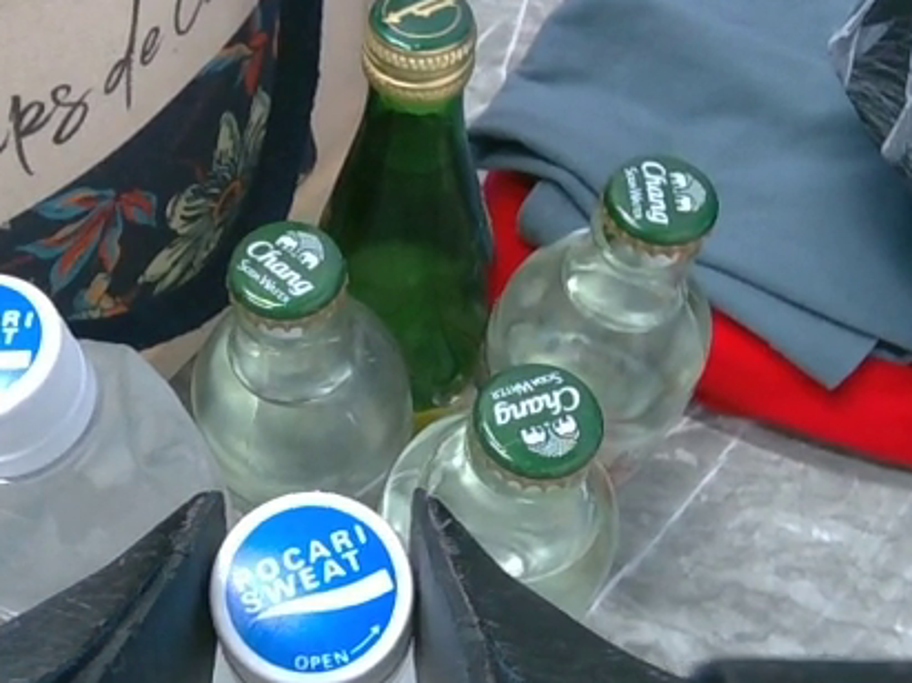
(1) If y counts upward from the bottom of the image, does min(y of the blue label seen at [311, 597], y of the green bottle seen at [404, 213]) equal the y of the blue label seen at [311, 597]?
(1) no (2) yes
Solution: 2
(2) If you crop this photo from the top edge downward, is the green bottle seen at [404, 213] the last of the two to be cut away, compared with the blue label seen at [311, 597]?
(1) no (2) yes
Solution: 1
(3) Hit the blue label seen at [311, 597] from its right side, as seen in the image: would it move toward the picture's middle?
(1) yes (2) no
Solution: 2
